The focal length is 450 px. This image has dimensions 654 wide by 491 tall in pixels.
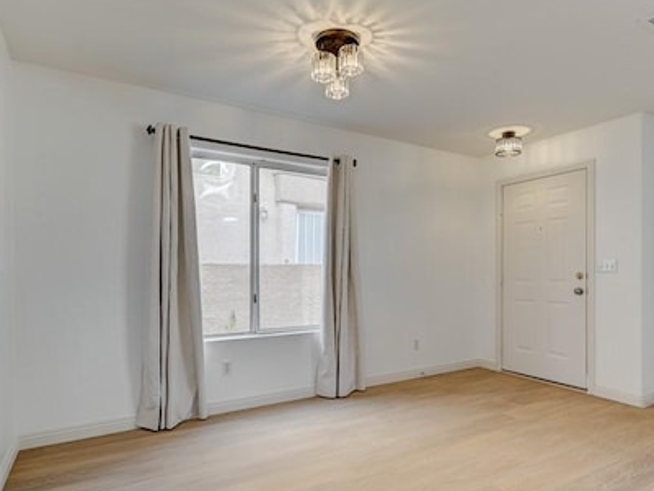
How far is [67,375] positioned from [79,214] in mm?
1117

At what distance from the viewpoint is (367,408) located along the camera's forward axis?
3.70m

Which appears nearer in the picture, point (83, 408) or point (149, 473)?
point (149, 473)

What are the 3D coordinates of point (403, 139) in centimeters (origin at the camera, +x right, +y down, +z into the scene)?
(80, -108, 469)

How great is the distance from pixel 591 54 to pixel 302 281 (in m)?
2.81

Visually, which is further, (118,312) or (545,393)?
(545,393)

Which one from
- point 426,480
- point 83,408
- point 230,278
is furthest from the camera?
point 230,278

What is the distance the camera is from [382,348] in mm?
4529

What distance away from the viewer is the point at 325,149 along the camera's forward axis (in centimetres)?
430

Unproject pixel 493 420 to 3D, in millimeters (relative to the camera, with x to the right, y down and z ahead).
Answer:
(1308, 1371, 3377)

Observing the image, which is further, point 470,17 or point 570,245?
point 570,245

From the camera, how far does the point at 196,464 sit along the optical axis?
2.70m

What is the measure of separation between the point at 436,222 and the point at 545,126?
4.69 ft

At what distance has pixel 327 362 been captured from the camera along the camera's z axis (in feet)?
13.3

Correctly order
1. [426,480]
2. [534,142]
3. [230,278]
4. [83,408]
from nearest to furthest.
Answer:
1. [426,480]
2. [83,408]
3. [230,278]
4. [534,142]

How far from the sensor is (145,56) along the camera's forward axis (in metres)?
2.99

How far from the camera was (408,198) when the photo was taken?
480 centimetres

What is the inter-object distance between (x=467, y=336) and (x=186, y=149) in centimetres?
366

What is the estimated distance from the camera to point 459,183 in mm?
5177

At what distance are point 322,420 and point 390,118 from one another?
263 cm

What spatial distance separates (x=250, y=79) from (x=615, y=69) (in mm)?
2495

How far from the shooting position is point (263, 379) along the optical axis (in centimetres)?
387

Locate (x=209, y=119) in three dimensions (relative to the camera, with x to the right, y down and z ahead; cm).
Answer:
(-94, -100, 373)
